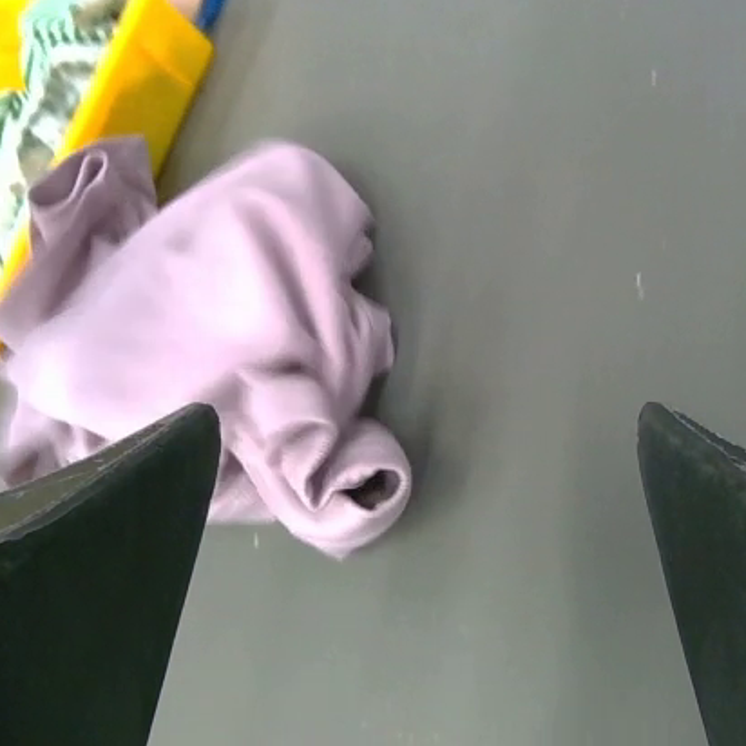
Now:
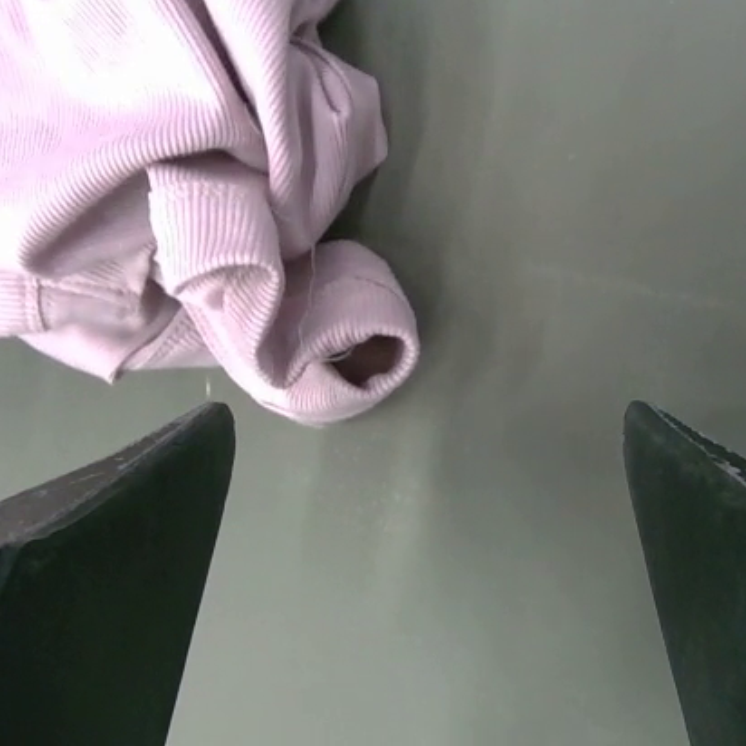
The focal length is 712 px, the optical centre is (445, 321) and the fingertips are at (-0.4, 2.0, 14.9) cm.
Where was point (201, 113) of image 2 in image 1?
[279, 333]
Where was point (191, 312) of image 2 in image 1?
[250, 472]
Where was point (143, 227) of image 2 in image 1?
[234, 409]
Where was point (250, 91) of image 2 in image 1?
[306, 318]
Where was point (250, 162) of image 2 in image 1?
[310, 364]
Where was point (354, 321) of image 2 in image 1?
[365, 462]
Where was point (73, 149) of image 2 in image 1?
[194, 358]
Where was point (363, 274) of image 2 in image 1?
[374, 435]
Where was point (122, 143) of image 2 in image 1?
[227, 354]
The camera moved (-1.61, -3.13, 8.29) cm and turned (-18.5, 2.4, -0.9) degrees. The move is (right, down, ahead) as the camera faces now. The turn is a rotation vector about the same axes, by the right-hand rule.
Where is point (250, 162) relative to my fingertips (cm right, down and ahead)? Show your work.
In image 1: (310, 364)
Lens distortion: small
With the camera's turn undone = (310, 364) rotated by (18.5, -2.4, 0.9) degrees = (275, 126)
Disparity in y = 126 - 162 = -36 px
Pixels from centre = 126 - 321 = -195 px
Depth = (focal length * move down - pixels from centre * move ahead) / disparity = (712 * (-3.13) - (-195) * 8.29) / (-36) = (-2228.56 - (-1616.55)) / (-36) = -612.01 / (-36) = 17.0 cm
Right of the camera = (x - centre x) * depth / focal length = (250 - 445) * 17.0 / 712 = -4.7 cm
Down from the camera = (y - centre y) * depth / focal length = (162 - 321) * 17.0 / 712 = -3.8 cm
Offset = (right, down, depth) - fingertips = (-4.7, -3.8, 17.0) - (-0.4, 2.0, 14.9) = (-4.3, -5.8, 2.1) cm
Between the fingers? no
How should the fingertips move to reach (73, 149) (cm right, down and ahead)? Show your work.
In image 1: (194, 358)
Lens distortion: small
With the camera's turn undone = (194, 358) rotated by (18.5, -2.4, 0.9) degrees = (151, 117)
Disparity in x = 151 - 73 = 78 px
Pixels from centre = 151 - 445 = -294 px
Depth = (focal length * move right - pixels from centre * move ahead) / disparity = (712 * (-1.61) - (-294) * 8.29) / 78 = (-1146.32 - (-2437.26)) / 78 = 1290.94 / 78 = 16.6 cm
Right of the camera = (x - centre x) * depth / focal length = (73 - 445) * 16.6 / 712 = -8.7 cm
Down from the camera = (y - centre y) * depth / focal length = (149 - 321) * 16.6 / 712 = -4.0 cm
Offset = (right, down, depth) - fingertips = (-8.7, -4.0, 16.6) - (-0.4, 2.0, 14.9) = (-8.3, -6.0, 1.7) cm
Between the fingers? no
